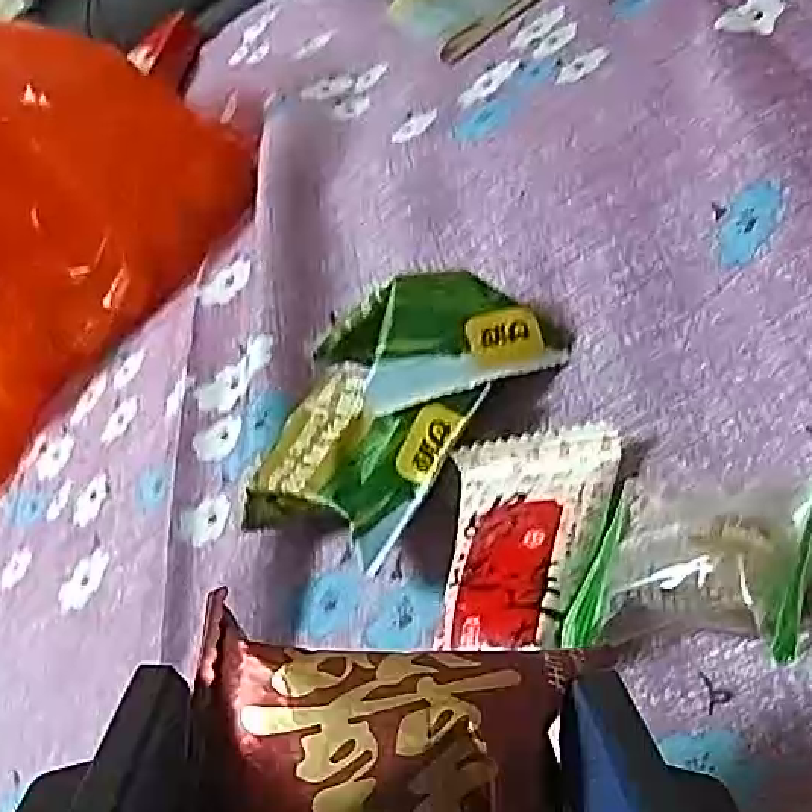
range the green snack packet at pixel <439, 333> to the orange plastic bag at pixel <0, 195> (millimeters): 252
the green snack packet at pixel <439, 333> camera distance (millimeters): 228
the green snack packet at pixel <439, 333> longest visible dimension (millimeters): 53
